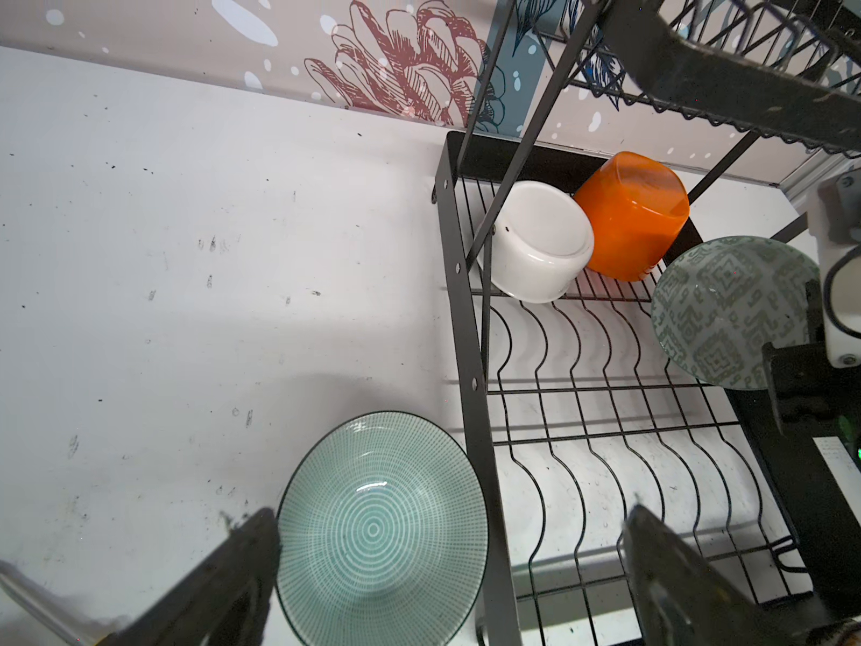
To put the dish rack seen at (593, 432) at the white bowl seen at (543, 240), which way in the frame must it move? Pick up or down.
1) down 2) up
2)
Is the gripper to the right of the white bowl seen at (543, 240)?
1) Yes 2) No
2)
To be horizontally centred in the wrist-camera photo, does the dish rack seen at (593, 432) need to move right or left?
1) left 2) right
1)
